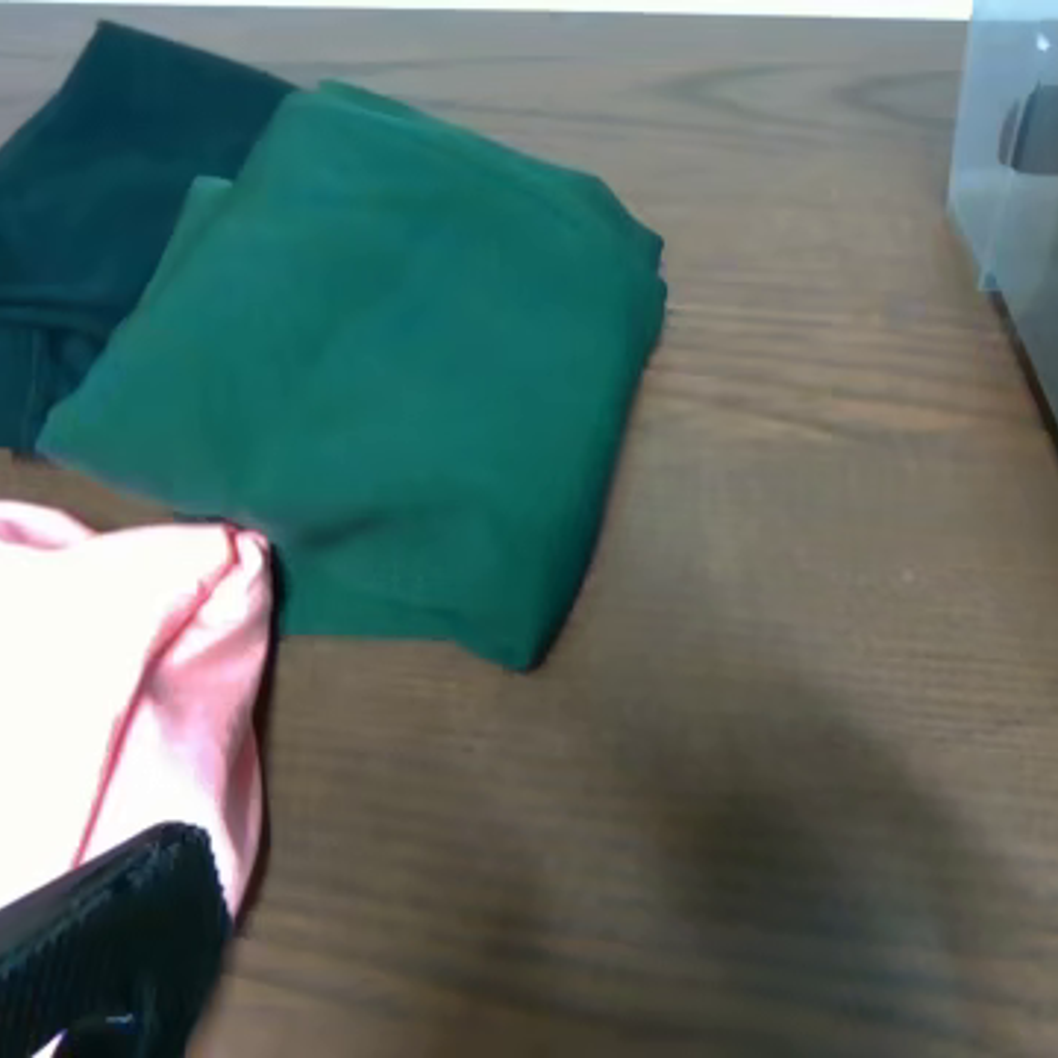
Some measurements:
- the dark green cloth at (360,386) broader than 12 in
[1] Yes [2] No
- [2]
